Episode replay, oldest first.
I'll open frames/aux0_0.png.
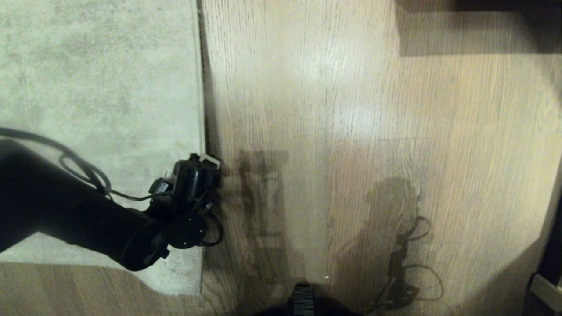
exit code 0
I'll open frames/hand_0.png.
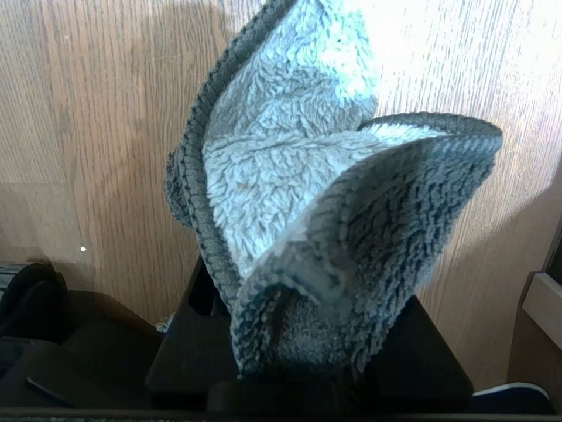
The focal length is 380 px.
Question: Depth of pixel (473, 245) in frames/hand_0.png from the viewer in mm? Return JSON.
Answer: {"value_mm": 586}

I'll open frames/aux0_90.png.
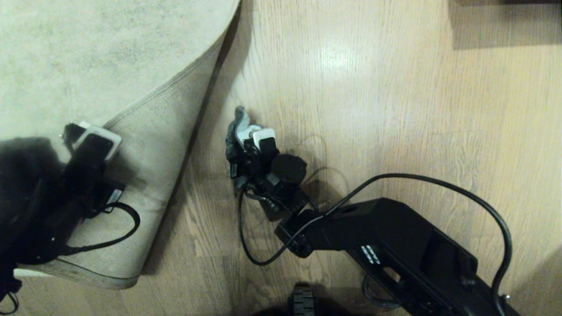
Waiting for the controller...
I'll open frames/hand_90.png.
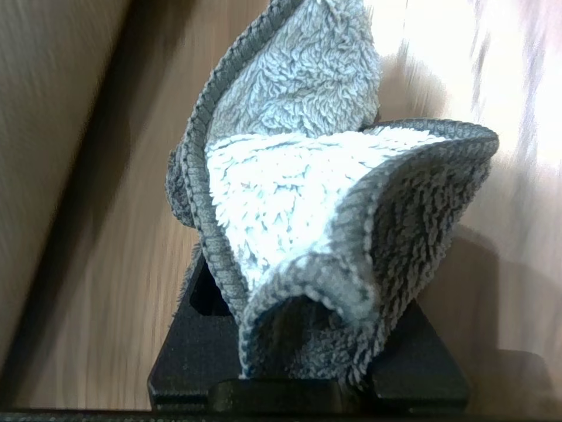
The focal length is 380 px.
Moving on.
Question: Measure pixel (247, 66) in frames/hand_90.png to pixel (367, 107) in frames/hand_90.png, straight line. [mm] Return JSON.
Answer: {"value_mm": 39}

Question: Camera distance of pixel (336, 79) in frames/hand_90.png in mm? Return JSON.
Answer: {"value_mm": 115}

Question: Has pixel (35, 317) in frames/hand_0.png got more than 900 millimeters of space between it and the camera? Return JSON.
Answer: {"value": false}

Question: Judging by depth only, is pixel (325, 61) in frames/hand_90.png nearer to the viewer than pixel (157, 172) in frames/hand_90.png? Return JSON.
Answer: {"value": true}

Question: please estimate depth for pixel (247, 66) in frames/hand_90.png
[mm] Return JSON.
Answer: {"value_mm": 116}

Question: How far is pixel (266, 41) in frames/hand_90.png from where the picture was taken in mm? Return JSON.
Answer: {"value_mm": 116}

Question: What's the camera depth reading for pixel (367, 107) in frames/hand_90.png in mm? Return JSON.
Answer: {"value_mm": 115}

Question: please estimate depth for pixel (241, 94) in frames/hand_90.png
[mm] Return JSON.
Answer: {"value_mm": 113}

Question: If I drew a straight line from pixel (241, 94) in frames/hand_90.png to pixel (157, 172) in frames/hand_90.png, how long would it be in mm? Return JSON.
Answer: {"value_mm": 120}

